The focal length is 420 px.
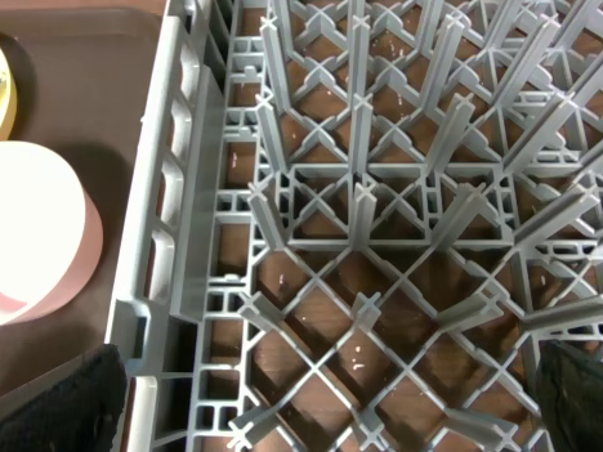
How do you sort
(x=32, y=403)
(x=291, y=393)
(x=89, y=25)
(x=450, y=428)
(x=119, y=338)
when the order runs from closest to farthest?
(x=32, y=403) < (x=119, y=338) < (x=450, y=428) < (x=291, y=393) < (x=89, y=25)

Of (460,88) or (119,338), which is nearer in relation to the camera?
(119,338)

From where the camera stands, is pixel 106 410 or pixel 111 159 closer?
pixel 106 410

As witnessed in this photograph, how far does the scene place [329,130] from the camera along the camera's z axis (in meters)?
0.30

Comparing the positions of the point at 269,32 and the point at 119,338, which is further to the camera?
the point at 269,32

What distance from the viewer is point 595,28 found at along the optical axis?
0.32 m

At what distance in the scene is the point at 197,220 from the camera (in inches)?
10.07

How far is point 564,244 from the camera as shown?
26.1cm

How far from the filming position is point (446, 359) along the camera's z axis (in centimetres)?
25.6

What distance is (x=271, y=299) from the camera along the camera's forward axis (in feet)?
0.92

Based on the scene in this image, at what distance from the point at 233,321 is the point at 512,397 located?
0.18 metres

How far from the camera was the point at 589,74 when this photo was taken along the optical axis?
0.27m

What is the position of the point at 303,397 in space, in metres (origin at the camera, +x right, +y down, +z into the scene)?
(0.002, 0.105, 0.257)

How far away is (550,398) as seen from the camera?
86 millimetres

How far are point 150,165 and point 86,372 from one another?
0.457 feet

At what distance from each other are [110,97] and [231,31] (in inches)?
4.33

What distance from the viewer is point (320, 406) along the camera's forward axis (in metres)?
0.26

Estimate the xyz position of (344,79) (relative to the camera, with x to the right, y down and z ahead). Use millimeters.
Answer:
(34, -113, 321)

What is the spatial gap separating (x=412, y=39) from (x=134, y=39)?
0.23m

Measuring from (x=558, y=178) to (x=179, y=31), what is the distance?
0.26 m

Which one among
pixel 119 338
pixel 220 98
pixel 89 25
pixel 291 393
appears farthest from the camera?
pixel 89 25

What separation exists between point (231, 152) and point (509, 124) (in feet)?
0.68

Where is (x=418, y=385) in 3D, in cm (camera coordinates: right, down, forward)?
(7.0, 9.6, 24.7)
